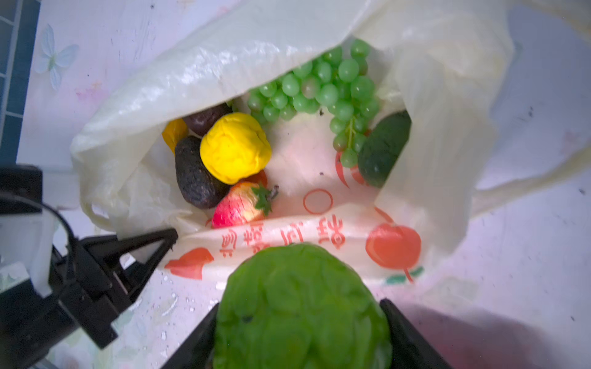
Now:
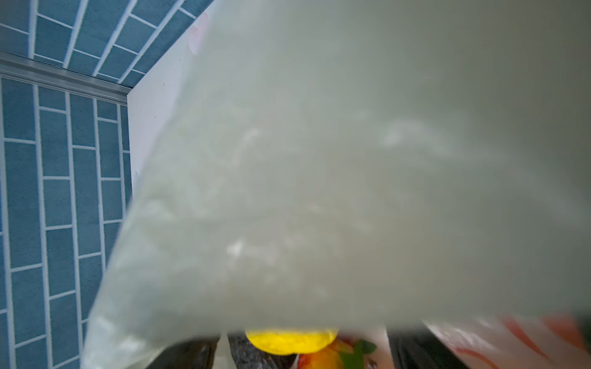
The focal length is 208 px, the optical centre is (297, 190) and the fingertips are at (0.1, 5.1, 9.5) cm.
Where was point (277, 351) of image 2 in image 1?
[217, 175]
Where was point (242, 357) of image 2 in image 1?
[191, 180]
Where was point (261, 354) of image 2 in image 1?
[206, 178]
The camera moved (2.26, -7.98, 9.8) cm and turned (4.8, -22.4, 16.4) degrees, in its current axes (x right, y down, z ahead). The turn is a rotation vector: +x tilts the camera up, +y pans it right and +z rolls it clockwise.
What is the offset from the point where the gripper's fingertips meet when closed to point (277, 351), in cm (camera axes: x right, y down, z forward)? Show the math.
Match in image 1: (217, 175)
Lens distortion: small, but non-square pixels can throw off triangulation
Estimated depth ~ 13.7 cm
Right of the camera ~ -1.4 cm
Down from the camera ~ 10.0 cm
From the fingertips = (right, down, depth) - fingertips = (-1.4, 10.0, 13.7) - (0.1, 5.1, 9.5) = (-1.5, 4.9, 4.2) cm
Would the fingertips close on that exact spot? no
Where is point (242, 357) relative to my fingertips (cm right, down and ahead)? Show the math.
Match in image 1: (191, 180)
Lens distortion: small, but non-square pixels can throw off triangulation
Estimated depth ~ 15.5 cm
Right of the camera ~ -4.1 cm
Down from the camera ~ 11.6 cm
From the fingertips = (right, down, depth) - fingertips = (-4.1, 11.6, 15.5) - (0.1, 5.1, 9.5) = (-4.2, 6.5, 6.0) cm
Would the fingertips close on that exact spot? no
